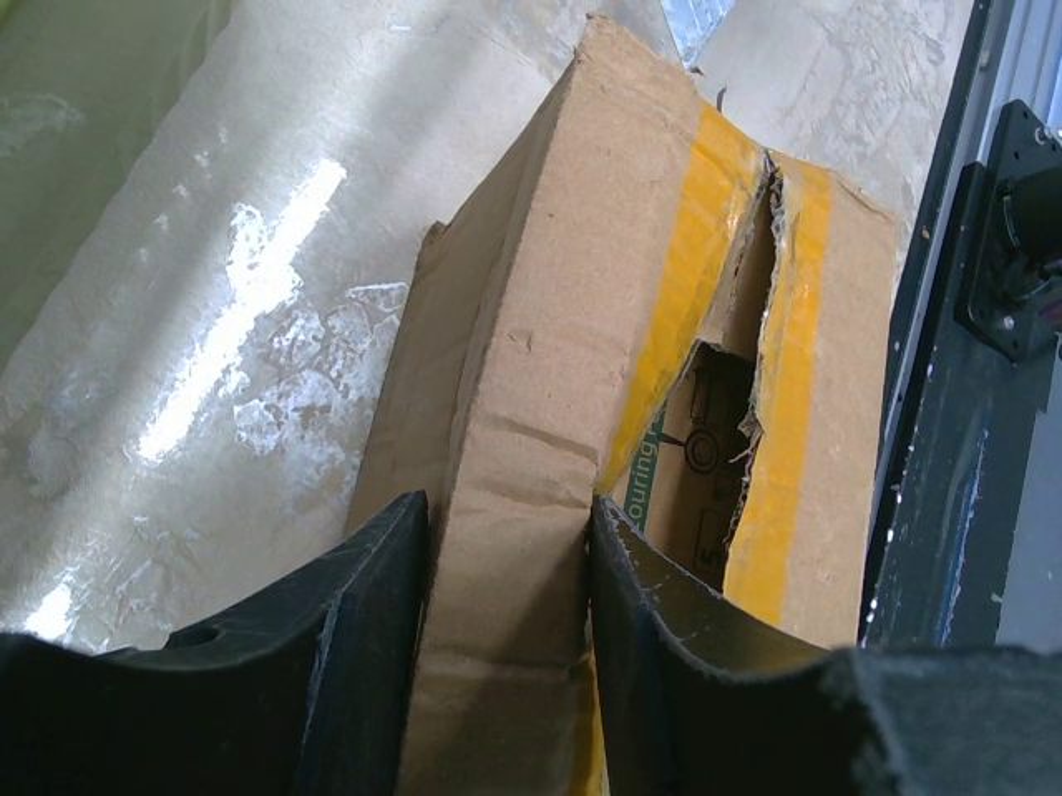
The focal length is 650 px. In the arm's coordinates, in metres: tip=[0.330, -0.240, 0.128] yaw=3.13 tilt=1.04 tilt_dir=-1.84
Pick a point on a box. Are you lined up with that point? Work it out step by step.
Box: at (531, 382)
Spot straight below the gripper: (506, 510)
Error right in the image ~ -0.004 m
Error up in the image ~ 0.026 m
Image right, in the arm's axes = (cos(yaw), sin(yaw)) = (cos(3.13), sin(3.13)) = (-1.000, 0.012)
Image up, in the arm's axes = (-sin(yaw), cos(yaw)) = (-0.012, -1.000)
Move = error right * image right + error up * image up = -0.004 * (-1.000, 0.012) + 0.026 * (-0.012, -1.000) = (0.004, -0.026) m
Target = tip + move = (0.330, -0.240) + (0.004, -0.026) = (0.334, -0.266) m
Distance to move = sqrt(0.004**2 + (-0.026)**2) = 0.026 m
Lined up (within 0.02 m)? 0.026 >= 0.02, so no
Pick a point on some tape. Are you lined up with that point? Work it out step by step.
Tape: at (697, 232)
Spot straight below the gripper: (506, 510)
Error right in the image ~ 0.043 m
Error up in the image ~ 0.068 m
Image right, in the arm's axes = (cos(yaw), sin(yaw)) = (cos(3.13), sin(3.13)) = (-1.000, 0.012)
Image up, in the arm's axes = (-sin(yaw), cos(yaw)) = (-0.012, -1.000)
Move = error right * image right + error up * image up = 0.043 * (-1.000, 0.012) + 0.068 * (-0.012, -1.000) = (-0.044, -0.067) m
Target = tip + move = (0.330, -0.240) + (-0.044, -0.067) = (0.286, -0.307) m
Distance to move = sqrt((-0.044)**2 + (-0.067)**2) = 0.080 m
Lined up (within 0.02 m)? 0.080 >= 0.02, so no
